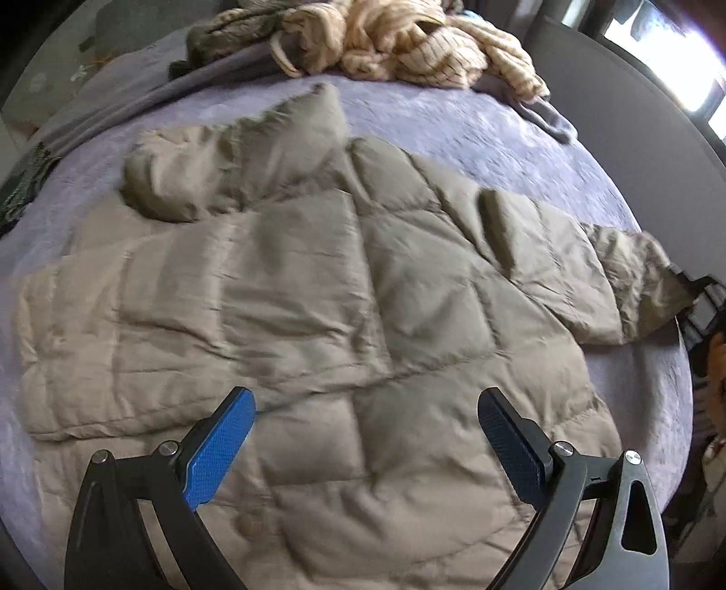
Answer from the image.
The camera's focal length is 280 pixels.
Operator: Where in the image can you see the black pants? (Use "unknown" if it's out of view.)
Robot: unknown
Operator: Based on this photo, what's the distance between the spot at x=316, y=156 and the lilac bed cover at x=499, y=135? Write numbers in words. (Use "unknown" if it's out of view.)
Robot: thirty-one centimetres
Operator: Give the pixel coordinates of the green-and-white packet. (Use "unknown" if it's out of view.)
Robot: unknown
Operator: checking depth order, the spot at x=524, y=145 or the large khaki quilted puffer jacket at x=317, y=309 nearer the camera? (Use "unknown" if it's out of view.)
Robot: the large khaki quilted puffer jacket at x=317, y=309
